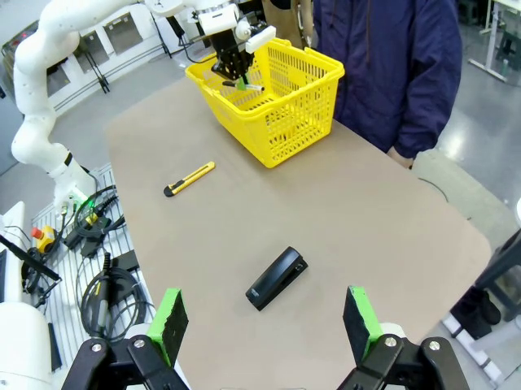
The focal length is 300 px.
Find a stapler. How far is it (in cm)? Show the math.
Position in the image: (278, 279)
Opposite edges: (251, 302), (300, 254)
Size in pixels = sqrt((300 - 251)**2 + (302 - 254)**2) = 69 px
Physical size ~ 11.3 cm
Depth = focal length * physical size / size in pixels = 300 * 11.3 / 69 = 49.1 cm
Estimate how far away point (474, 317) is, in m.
1.02
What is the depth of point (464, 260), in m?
0.44
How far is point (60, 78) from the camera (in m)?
3.18
